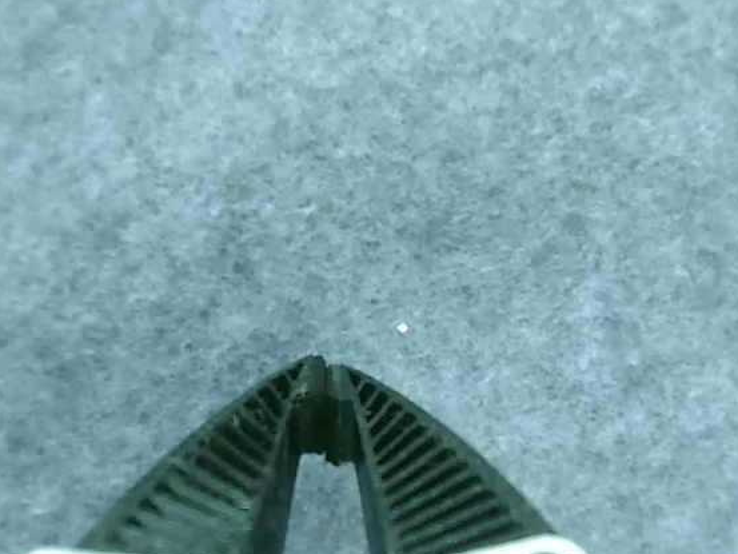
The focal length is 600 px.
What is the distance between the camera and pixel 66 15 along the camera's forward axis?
0.141 m

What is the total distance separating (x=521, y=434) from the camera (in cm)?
13.0

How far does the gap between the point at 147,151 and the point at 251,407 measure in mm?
66

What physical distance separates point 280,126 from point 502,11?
0.200 feet

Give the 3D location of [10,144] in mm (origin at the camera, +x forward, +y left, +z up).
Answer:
(135, 80, 29)

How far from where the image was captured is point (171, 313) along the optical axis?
131mm

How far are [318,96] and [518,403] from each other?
83 millimetres

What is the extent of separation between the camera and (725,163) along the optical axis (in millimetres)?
141

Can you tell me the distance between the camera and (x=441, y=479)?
0.092 metres

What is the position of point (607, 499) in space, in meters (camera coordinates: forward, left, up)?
(0.129, -0.051, -0.047)

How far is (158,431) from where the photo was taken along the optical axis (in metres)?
0.128

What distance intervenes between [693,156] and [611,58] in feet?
0.100

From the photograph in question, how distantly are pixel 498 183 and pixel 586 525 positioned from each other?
76 mm

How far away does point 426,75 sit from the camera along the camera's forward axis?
0.142m

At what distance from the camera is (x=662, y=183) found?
139mm

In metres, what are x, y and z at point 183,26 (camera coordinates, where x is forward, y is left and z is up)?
(0.141, 0.043, 0.059)

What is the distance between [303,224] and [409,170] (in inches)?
1.07

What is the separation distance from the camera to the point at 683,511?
0.129 metres
